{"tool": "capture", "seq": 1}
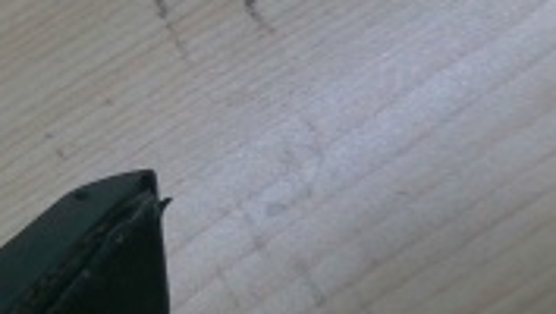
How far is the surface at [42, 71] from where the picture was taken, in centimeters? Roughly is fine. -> About 19 centimetres from the camera.
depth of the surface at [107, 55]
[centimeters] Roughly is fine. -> It's about 19 centimetres away.
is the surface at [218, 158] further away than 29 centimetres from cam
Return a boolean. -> False
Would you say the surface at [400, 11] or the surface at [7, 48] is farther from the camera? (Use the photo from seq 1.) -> The surface at [7, 48], by depth.
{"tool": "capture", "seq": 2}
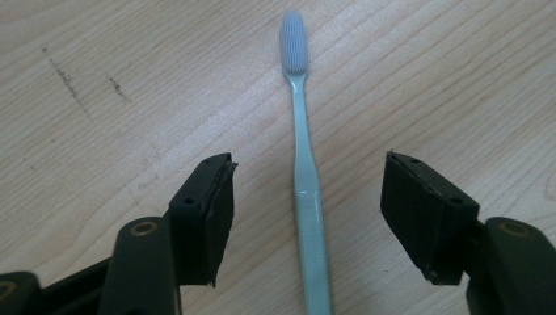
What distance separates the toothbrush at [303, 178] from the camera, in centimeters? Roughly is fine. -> Maybe 14 centimetres.
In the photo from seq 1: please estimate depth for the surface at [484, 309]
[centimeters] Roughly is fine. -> The surface at [484, 309] sits about 15 centimetres away.
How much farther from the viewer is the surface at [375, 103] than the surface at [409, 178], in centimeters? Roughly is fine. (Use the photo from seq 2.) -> Roughly 6 centimetres farther from the camera.
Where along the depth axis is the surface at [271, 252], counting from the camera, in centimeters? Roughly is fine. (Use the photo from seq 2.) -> The surface at [271, 252] sits about 15 centimetres away.
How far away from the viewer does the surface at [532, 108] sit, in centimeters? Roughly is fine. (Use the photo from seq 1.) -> Roughly 15 centimetres.
